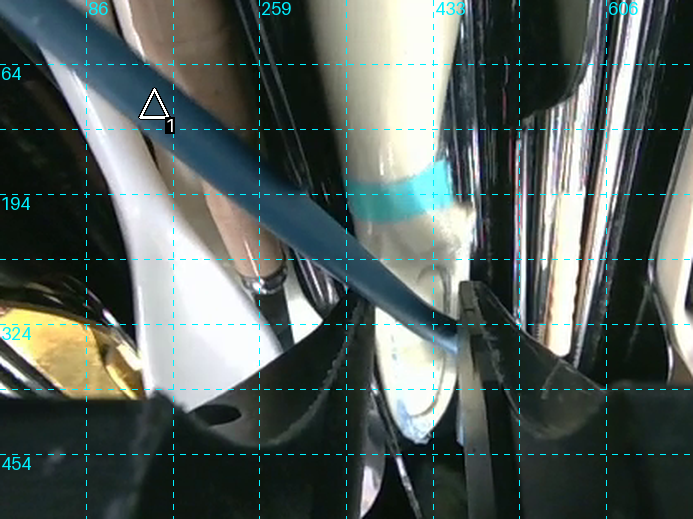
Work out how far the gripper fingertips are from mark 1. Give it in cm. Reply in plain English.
From the fingertips, the distance to mark 1 comes to 8.2 cm.
